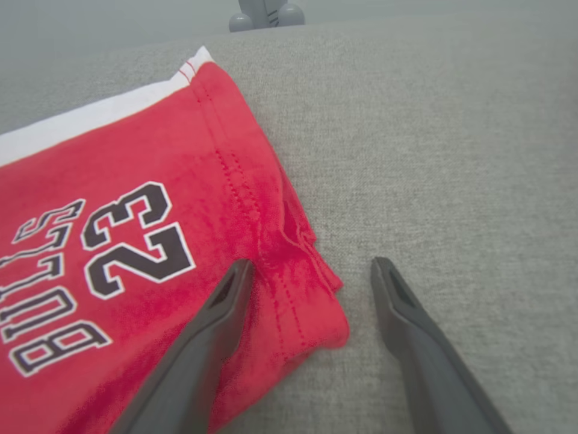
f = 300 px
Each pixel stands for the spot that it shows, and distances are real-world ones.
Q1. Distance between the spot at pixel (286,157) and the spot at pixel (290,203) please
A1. Estimated: 3.1 centimeters.

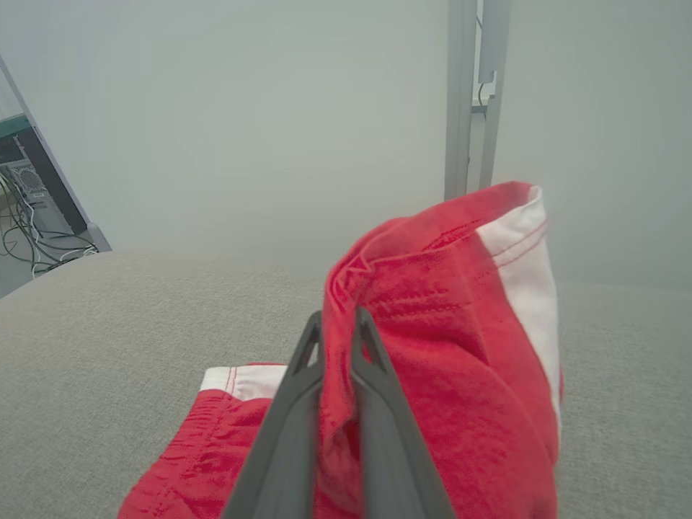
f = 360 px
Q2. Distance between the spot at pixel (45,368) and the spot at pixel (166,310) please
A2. Estimated: 10.6 centimeters.

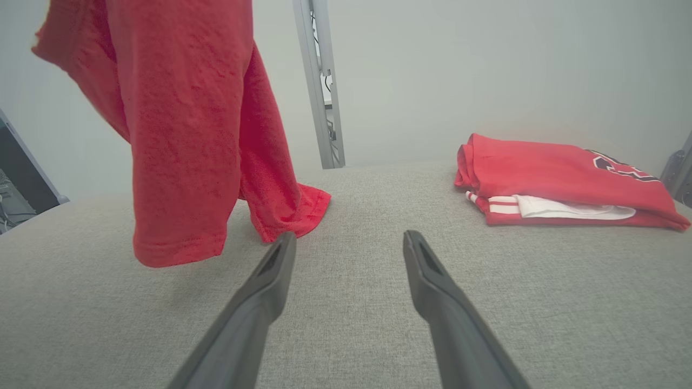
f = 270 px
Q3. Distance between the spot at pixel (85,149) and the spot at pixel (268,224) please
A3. Estimated: 93.0 centimeters.

